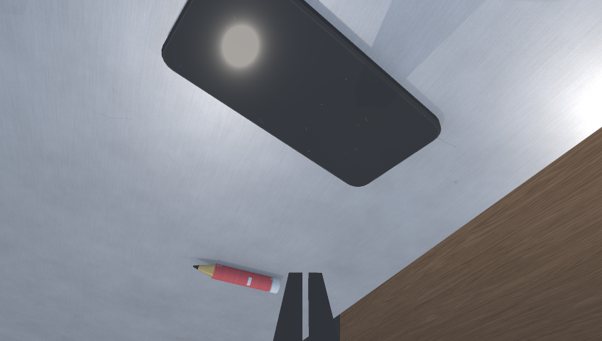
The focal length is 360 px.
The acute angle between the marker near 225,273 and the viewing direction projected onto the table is 75°.
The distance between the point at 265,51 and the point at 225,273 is 23 centimeters.
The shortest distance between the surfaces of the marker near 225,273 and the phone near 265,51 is 16 centimeters.
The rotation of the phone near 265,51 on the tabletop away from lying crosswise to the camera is 39°.
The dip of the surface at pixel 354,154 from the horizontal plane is 0°.
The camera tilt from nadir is 46°.
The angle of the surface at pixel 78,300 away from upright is 90°.
